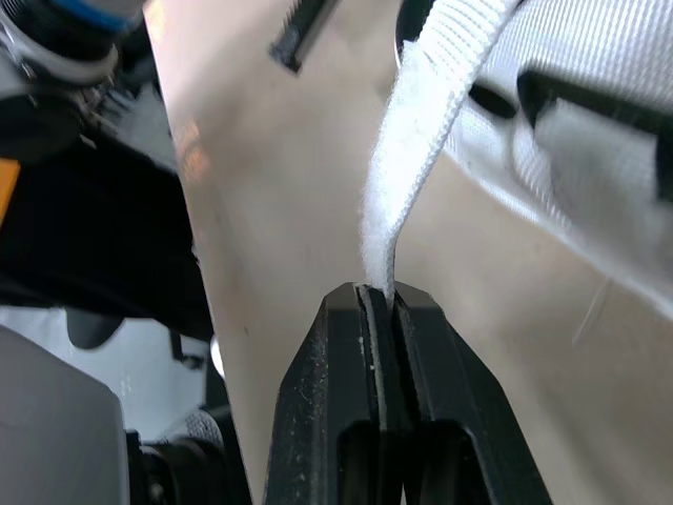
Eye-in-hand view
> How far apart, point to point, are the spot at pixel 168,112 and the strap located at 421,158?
300 mm
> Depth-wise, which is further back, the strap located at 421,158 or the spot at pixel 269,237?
The spot at pixel 269,237
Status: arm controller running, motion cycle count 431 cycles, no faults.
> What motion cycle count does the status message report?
The status message reports a motion cycle count of 431 cycles.
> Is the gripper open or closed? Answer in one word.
Closed
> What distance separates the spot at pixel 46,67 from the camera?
221 mm
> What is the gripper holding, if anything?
The end of a strap
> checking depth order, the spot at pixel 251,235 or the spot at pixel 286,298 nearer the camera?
The spot at pixel 286,298
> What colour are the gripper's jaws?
Black
